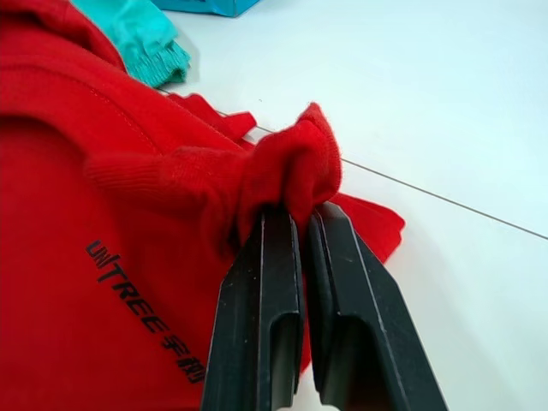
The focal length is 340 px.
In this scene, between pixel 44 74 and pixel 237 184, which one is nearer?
pixel 237 184

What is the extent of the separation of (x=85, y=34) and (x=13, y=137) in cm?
5.8

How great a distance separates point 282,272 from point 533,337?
125mm

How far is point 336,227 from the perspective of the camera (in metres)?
0.074

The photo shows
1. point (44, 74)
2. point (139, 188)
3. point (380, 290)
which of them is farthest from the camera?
point (44, 74)

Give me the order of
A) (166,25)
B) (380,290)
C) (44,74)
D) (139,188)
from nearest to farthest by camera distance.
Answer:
(380,290)
(139,188)
(44,74)
(166,25)

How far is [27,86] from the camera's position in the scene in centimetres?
12.5

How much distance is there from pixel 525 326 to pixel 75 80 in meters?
0.197

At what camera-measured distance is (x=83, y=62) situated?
0.132 metres

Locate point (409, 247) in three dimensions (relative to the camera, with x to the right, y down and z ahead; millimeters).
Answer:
(65, 23, 164)

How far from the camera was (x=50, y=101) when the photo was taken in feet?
0.397

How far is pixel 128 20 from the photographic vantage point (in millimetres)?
314

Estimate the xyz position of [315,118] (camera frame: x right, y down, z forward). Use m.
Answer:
(0.010, -0.020, 0.084)

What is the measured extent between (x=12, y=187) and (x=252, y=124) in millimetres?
154

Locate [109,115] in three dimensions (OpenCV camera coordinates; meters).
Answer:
(-0.058, -0.030, 0.118)

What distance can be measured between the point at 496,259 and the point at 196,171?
14.7 cm

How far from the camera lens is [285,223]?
2.91 inches

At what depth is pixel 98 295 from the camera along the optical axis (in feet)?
0.389

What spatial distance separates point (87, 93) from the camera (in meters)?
0.121

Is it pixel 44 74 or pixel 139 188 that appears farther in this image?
pixel 44 74

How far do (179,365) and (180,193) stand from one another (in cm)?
6.5

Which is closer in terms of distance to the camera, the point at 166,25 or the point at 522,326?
the point at 522,326

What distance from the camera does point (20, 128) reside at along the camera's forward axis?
13.1 cm
